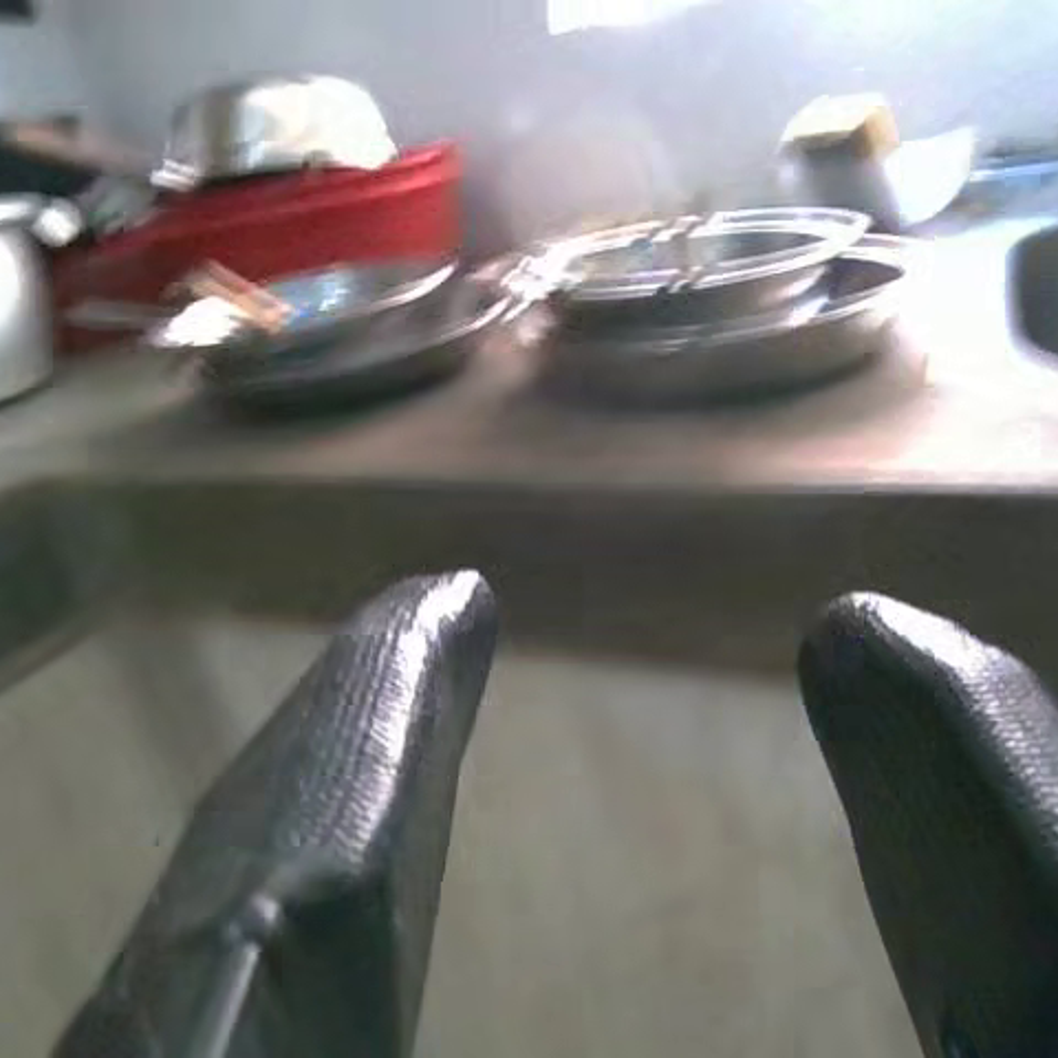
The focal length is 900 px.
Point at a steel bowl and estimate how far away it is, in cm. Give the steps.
Pixel: (613, 292)
Opposite edges: (555, 288), (843, 250)
Span in pixels = sqrt((843 - 555)^2 + (288 - 250)^2) = 290 px
Physical span: about 12.0 cm
Depth = focal length * physical span / span in pixels = 900 * 12.0 / 290 = 37.2 cm
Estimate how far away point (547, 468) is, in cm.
33.1
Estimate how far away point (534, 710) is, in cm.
41.2
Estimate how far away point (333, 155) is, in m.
0.71
